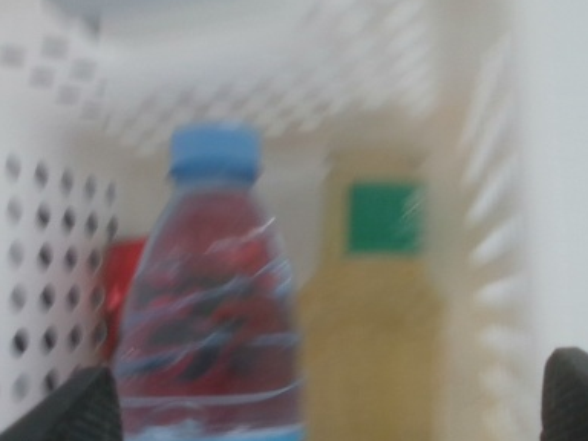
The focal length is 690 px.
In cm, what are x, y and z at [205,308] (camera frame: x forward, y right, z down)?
(22.6, -2.9, 2.9)

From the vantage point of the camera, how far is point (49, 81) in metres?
0.27

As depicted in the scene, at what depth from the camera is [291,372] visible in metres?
0.23

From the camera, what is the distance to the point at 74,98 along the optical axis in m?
0.29

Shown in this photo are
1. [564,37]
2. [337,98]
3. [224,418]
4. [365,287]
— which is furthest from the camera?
[564,37]

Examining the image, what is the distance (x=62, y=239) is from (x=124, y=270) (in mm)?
30

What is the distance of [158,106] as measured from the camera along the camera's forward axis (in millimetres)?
295

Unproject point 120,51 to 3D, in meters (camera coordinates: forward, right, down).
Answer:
(0.259, -0.063, -0.062)

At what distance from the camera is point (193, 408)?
21.7 centimetres

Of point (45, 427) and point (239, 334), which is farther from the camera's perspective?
point (239, 334)

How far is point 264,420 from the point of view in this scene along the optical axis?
0.22 m

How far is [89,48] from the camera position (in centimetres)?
25.5

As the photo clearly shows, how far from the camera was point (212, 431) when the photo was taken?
215mm

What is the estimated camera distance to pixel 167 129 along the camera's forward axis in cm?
31.4

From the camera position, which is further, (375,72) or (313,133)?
(313,133)

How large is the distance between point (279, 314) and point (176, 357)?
3.6cm

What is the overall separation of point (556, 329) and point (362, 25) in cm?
15.7

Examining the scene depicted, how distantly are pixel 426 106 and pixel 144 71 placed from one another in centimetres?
13.1

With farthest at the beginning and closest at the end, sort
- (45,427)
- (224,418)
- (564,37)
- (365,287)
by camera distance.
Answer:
1. (564,37)
2. (365,287)
3. (224,418)
4. (45,427)

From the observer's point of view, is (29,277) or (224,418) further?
(29,277)

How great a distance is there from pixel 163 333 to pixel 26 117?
11.5cm

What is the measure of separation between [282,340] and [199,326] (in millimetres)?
28

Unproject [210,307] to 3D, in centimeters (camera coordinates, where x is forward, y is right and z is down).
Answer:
(22.7, -2.7, 2.8)
